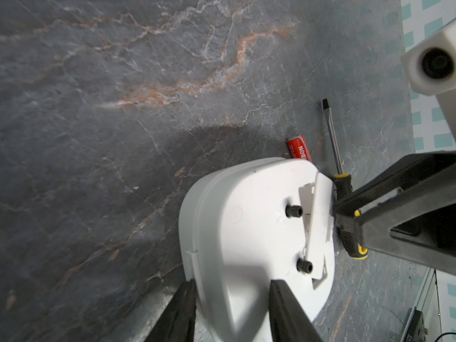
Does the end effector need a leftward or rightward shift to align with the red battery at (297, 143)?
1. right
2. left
1.
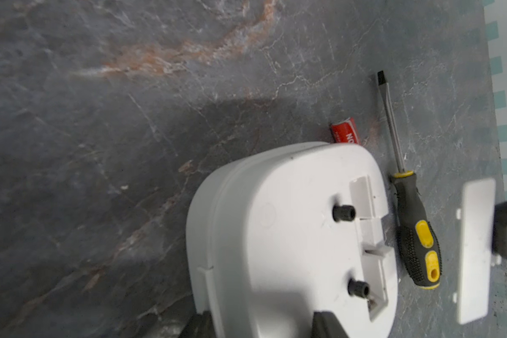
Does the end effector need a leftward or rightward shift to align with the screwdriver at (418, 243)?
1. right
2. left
1.
